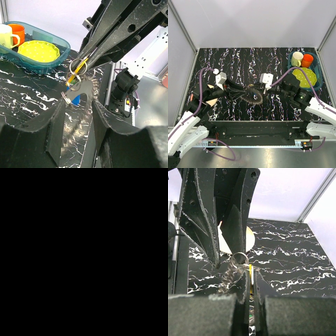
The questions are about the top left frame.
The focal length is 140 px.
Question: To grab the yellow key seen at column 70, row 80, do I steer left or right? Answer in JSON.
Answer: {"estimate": "left"}

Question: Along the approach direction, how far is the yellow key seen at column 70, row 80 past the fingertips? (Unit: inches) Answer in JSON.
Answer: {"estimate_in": 0.9}

